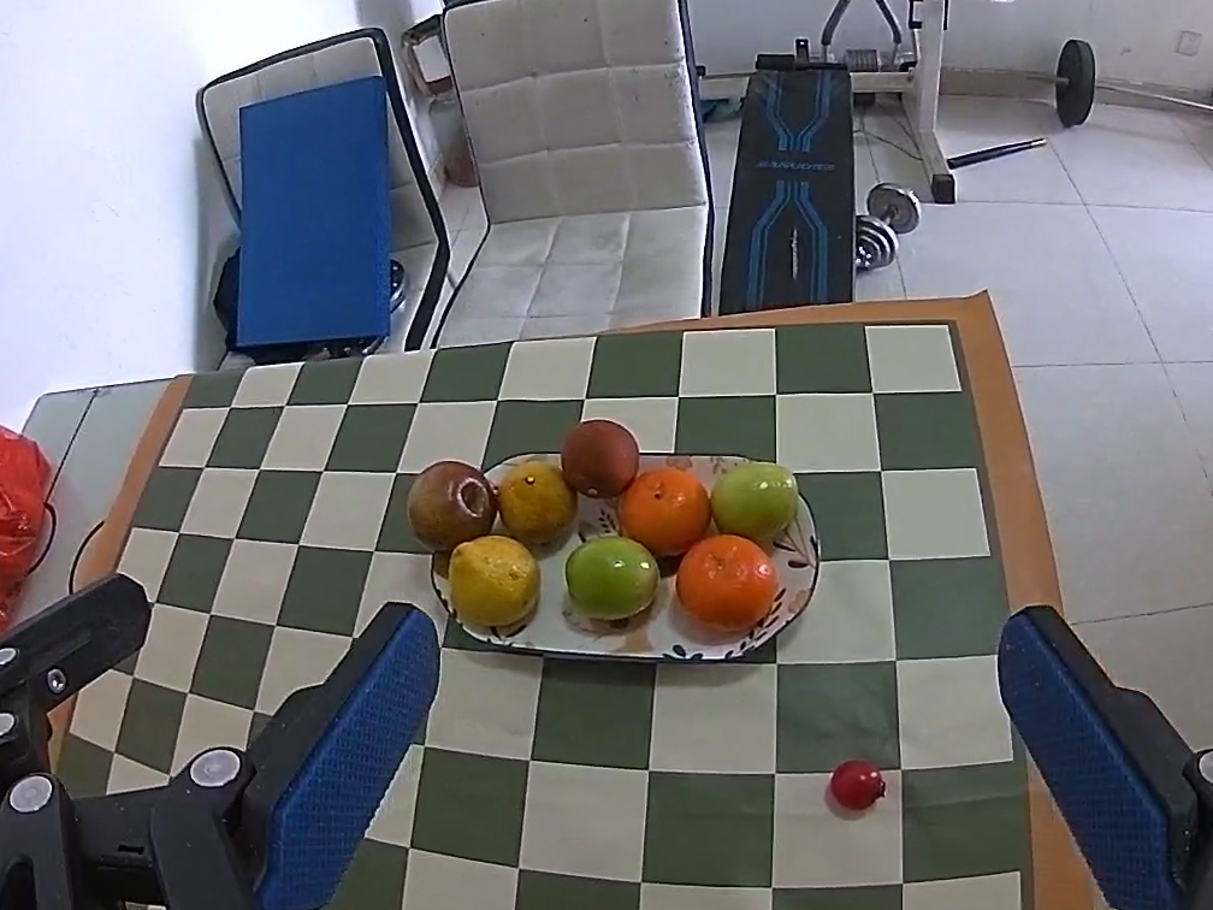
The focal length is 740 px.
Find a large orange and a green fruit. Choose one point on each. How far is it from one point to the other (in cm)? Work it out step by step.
Large orange: pixel (723, 579), depth ≈ 44.9 cm
Green fruit: pixel (610, 574), depth ≈ 45.8 cm
Offset across the image ≈ 7.1 cm
Depth offset = 45.8 - 44.9 = 0.9 cm
Total distance = √(offset across the image² + depth offset²) = √(7.1² + 0.9²) = 7.2 cm
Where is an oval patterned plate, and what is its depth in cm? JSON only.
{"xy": [663, 633], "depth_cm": 47.4}
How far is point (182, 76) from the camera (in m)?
0.975
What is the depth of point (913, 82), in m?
1.973
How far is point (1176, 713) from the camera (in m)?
1.016
